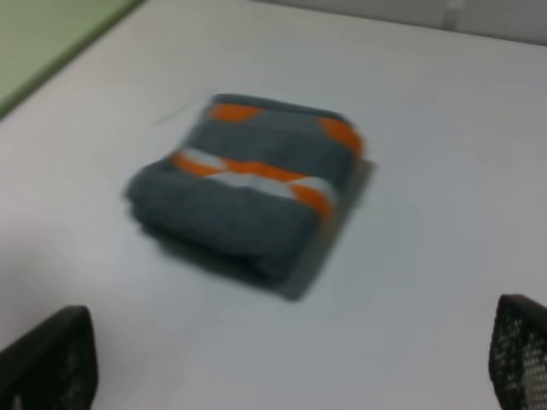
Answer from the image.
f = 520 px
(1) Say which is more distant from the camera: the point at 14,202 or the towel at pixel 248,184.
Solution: point at 14,202
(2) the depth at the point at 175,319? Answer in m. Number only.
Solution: 0.416
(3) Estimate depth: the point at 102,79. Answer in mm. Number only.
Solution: 616
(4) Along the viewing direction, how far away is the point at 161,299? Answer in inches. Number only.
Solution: 16.8
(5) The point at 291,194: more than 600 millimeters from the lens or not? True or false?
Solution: false
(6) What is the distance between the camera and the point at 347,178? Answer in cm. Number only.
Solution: 43.7
